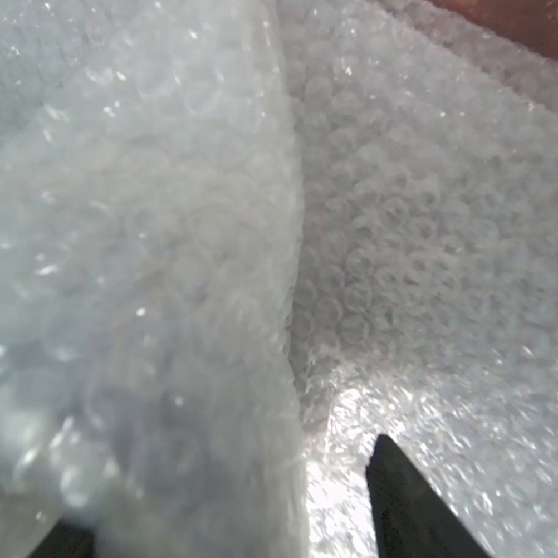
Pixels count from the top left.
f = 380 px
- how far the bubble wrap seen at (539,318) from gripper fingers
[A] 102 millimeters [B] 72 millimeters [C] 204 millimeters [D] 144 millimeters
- [A] 102 millimeters
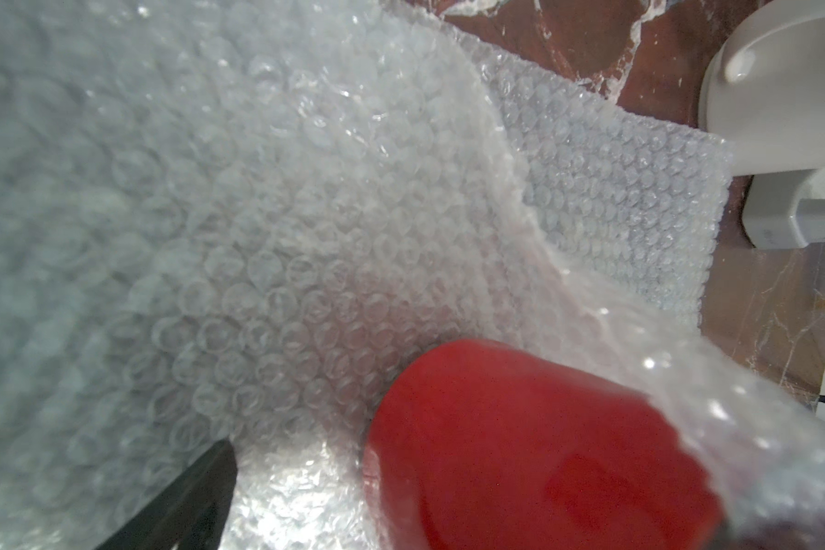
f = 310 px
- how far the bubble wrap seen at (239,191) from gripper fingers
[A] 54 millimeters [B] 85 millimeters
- [B] 85 millimeters
